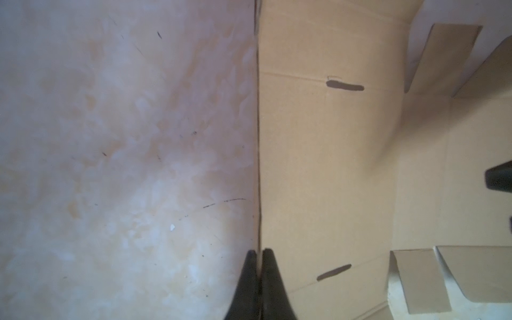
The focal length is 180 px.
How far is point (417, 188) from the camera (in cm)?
17.8
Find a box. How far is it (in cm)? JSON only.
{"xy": [376, 159], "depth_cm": 16.6}
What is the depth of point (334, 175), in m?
0.158
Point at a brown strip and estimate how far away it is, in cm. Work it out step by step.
Pixel: (338, 270)
Edges: (316, 279), (351, 265)
Span in pixels = √((351 - 316)² + (279 - 265)²) = 38 px
Actual span ≈ 3.7 cm
Depth = focal length · actual span / span in pixels = 180 · 3.7 / 38 = 17.5 cm
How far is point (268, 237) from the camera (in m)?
0.151
